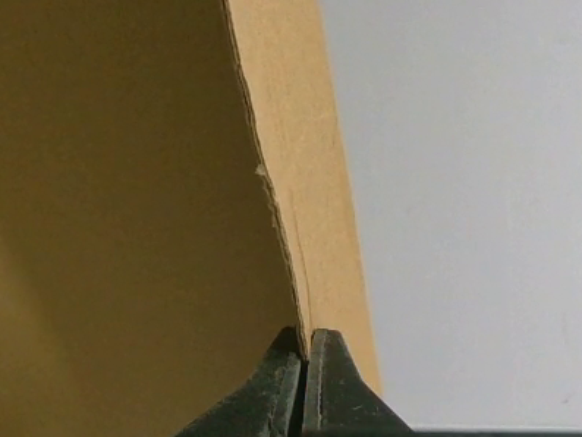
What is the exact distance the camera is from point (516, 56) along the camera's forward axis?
0.525 m

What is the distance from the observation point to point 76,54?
6.10 inches

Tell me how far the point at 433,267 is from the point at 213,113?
506 mm

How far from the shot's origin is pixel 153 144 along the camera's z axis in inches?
6.36

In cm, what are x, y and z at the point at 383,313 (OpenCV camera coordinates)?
(9.9, 10.1, 66.9)

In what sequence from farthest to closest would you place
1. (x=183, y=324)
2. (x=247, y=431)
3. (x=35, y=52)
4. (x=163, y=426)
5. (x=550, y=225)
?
(x=550, y=225)
(x=163, y=426)
(x=183, y=324)
(x=35, y=52)
(x=247, y=431)

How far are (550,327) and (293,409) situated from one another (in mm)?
599

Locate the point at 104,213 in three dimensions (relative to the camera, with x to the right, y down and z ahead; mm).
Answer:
(-49, -1, 172)

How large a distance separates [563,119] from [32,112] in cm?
48.1

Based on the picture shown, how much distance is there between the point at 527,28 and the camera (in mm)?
513

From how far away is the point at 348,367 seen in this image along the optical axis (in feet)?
0.359

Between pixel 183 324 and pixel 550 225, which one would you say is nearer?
pixel 183 324

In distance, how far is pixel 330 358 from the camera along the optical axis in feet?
0.375

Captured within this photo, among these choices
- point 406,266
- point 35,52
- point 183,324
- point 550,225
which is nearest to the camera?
point 35,52

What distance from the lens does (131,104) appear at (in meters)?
0.158

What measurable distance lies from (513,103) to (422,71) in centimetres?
8.3

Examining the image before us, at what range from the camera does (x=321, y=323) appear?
13.6 cm

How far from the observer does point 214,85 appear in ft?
0.502

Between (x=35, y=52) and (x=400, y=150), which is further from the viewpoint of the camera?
(x=400, y=150)

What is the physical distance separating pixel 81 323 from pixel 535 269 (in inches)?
20.12

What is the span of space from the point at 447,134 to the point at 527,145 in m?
0.070

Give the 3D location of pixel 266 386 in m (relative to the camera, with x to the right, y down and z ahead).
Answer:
(-0.004, 0.027, 0.101)

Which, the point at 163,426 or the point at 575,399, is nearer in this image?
the point at 163,426
